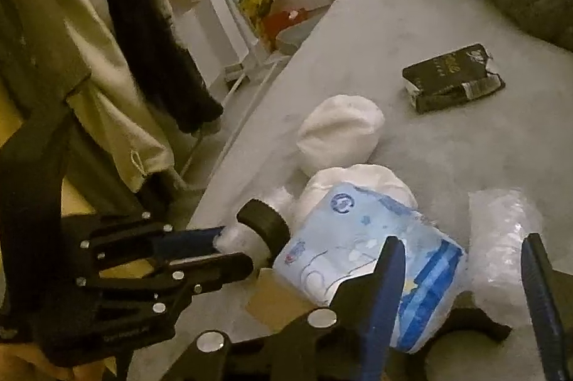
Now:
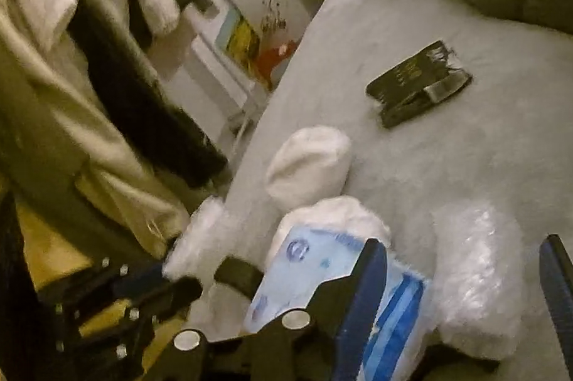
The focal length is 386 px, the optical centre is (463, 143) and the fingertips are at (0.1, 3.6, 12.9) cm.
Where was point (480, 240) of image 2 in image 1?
[516, 222]
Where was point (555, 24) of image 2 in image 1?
out of view
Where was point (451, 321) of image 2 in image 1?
[491, 283]
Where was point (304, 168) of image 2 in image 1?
[340, 131]
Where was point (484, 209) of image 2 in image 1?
[518, 198]
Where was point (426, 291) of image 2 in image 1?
[462, 259]
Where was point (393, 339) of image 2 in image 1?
[428, 296]
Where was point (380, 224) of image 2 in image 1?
[411, 197]
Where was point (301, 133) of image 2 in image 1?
[340, 98]
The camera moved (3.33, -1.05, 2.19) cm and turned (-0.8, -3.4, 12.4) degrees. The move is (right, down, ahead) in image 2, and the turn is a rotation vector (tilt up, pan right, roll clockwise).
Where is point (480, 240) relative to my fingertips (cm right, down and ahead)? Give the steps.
Match in image 1: (516, 222)
Lens distortion: small
Without the rotation = (516, 222) rotated by (0.8, 3.4, -12.4) degrees = (555, 201)
Shift in x = 555 - 480 = 75 px
Pixels from centre = 555 - 463 = 92 px
Depth = (focal length * move right - pixels from centre * move ahead) / shift = (386 * 3.33 - 92 * 2.19) / 75 = (1285.38 - 201.48) / 75 = 1083.9 / 75 = 14.5 cm
Right of the camera = (x - centre x) * depth / focal length = (480 - 463) * 14.5 / 386 = 0.6 cm
Down from the camera = (y - centre y) * depth / focal length = (240 - 143) * 14.5 / 386 = 3.6 cm
From the fingertips = (right, down, depth) - fingertips = (0.6, 3.6, 14.5) - (0.1, 3.6, 12.9) = (0.5, 0.0, 1.6) cm
Between the fingers? no
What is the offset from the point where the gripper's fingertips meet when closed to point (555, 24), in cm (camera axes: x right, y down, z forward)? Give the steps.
Match in image 1: out of view, so can't triangulate
Depth by eye ≈ 26.6 cm
Right of the camera ≈ 6.7 cm
Down from the camera ≈ -8.7 cm
From the fingertips = (right, down, depth) - fingertips = (6.7, -8.7, 26.6) - (0.1, 3.6, 12.9) = (6.6, -12.3, 13.7) cm
Between the fingers? no
